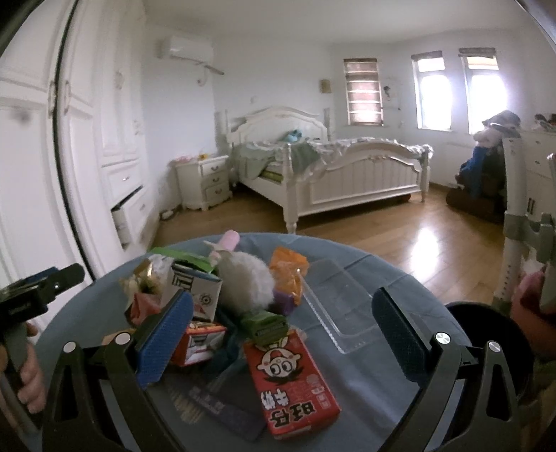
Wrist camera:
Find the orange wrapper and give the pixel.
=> (288, 269)
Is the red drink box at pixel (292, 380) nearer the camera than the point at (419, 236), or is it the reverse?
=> the red drink box at pixel (292, 380)
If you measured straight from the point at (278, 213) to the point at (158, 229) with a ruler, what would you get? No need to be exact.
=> 1.3m
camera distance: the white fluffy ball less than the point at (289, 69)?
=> yep
